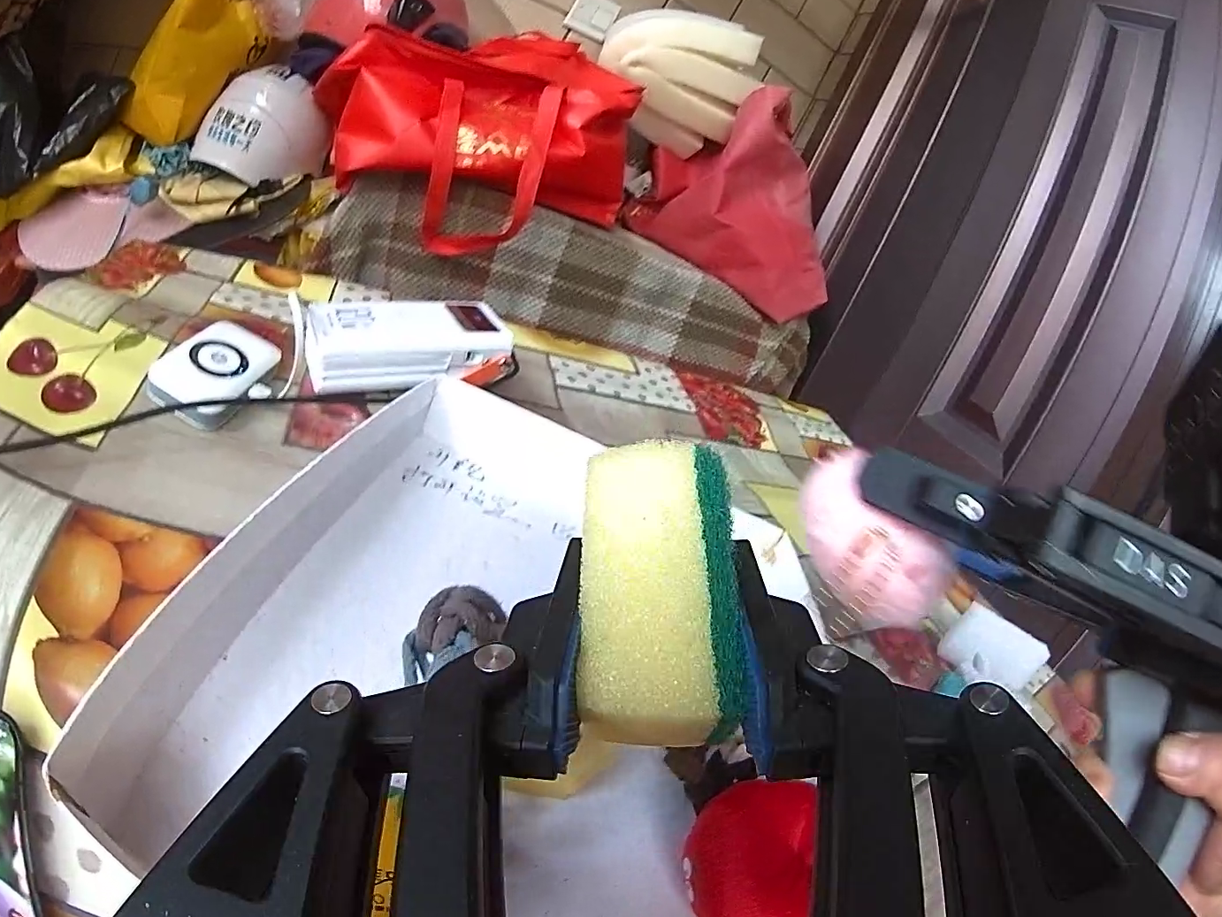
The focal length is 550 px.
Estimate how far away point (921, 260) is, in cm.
88.4
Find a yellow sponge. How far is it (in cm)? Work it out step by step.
Pixel: (661, 621)
Edge pixels: (580, 593), (737, 593)
Apparent size = 737 - 580 = 157 px
Real size: about 2.8 cm
Depth = focal length * real size / apparent size = 550 * 2.8 / 157 = 9.8 cm
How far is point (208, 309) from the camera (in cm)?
29.6
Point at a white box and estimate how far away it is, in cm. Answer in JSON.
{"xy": [454, 485], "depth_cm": 29.0}
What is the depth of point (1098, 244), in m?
0.644
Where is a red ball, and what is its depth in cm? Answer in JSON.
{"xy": [750, 852], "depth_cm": 12.2}
